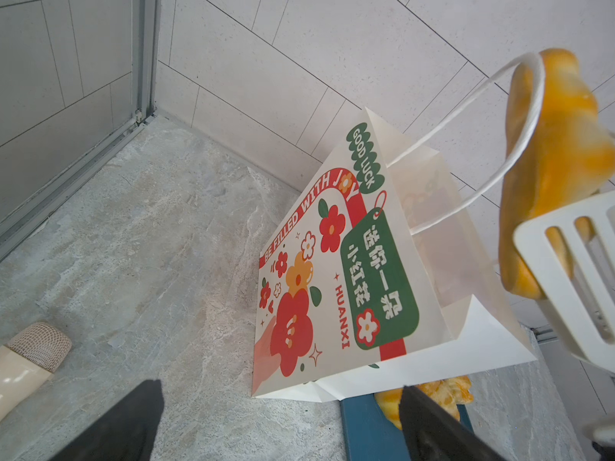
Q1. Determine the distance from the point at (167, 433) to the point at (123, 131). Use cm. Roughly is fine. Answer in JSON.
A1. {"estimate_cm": 48}

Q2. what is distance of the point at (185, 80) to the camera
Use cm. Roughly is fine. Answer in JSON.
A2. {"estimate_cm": 48}

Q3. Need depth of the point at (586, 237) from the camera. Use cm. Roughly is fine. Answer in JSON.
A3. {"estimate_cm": 15}

